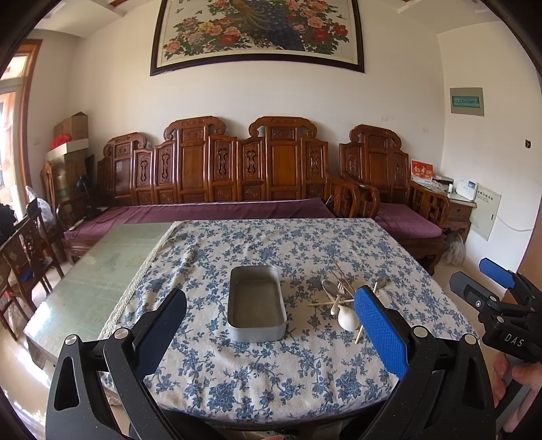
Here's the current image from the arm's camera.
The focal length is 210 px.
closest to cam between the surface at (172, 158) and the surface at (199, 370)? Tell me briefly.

Looks like the surface at (199, 370).

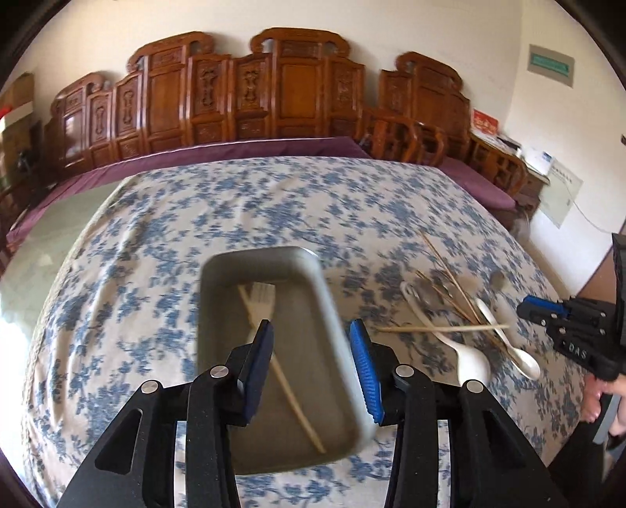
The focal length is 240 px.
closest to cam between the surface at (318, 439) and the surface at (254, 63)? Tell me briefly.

Looks like the surface at (318, 439).

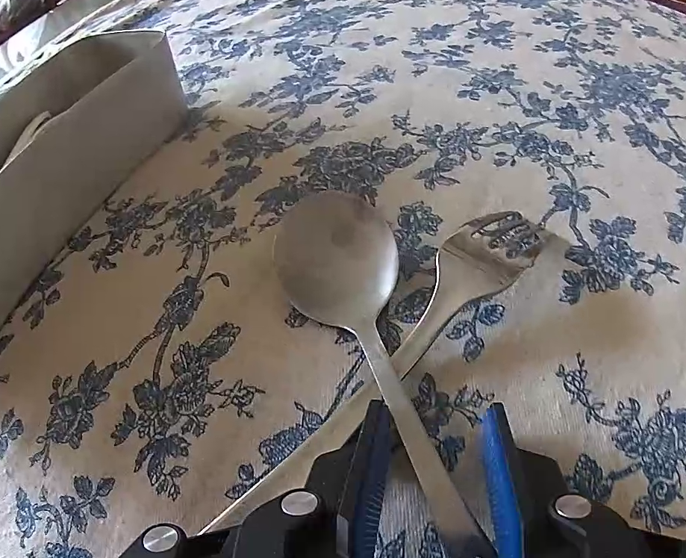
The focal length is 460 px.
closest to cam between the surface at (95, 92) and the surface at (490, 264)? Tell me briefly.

Looks like the surface at (490, 264).

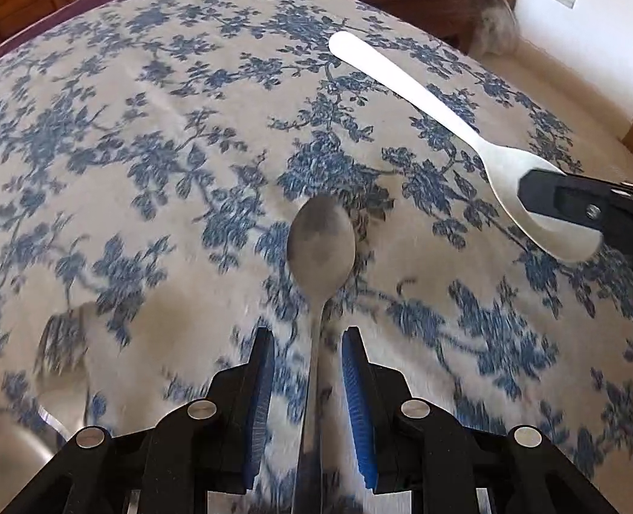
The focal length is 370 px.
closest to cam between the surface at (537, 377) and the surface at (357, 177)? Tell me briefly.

Looks like the surface at (537, 377).

